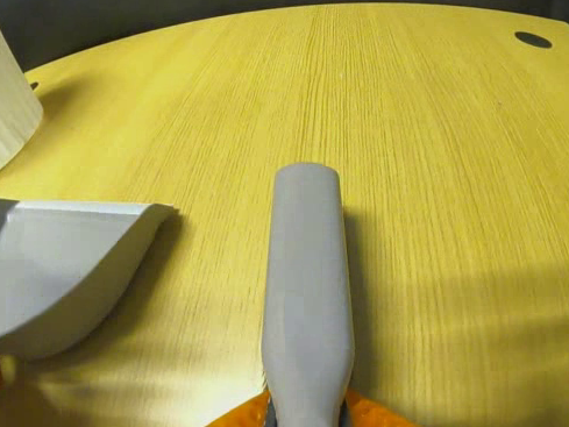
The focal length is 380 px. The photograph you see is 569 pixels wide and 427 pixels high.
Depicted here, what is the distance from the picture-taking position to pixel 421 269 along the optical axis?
0.19m

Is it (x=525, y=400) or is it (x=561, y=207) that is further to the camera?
(x=561, y=207)

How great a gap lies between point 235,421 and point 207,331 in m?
0.09

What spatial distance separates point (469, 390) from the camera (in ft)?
0.46

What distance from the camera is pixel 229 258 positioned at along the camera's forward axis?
0.22m

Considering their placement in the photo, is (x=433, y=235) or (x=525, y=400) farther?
(x=433, y=235)

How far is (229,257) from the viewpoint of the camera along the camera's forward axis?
0.22 metres

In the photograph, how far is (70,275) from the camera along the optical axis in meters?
0.22

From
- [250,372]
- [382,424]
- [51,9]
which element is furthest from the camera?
[51,9]

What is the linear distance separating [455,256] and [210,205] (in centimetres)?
15.8

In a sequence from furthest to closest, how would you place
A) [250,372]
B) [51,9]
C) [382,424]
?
[51,9] → [250,372] → [382,424]

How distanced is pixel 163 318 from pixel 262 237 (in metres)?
0.08

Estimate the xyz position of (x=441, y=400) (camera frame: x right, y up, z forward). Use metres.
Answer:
(0.072, -0.097, 0.139)

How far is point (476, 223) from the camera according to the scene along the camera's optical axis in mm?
200

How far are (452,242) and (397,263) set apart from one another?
36 millimetres

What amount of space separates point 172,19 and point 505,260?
0.69 m

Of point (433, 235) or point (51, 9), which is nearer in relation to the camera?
point (433, 235)

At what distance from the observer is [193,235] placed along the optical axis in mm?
238

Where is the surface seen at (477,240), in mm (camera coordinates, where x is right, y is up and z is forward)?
(111, -16, 192)

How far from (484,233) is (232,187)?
0.540 ft

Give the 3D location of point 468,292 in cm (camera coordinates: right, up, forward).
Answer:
(9.6, -4.6, 17.3)

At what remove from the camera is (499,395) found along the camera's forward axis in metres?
0.13

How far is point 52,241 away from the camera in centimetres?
24.3
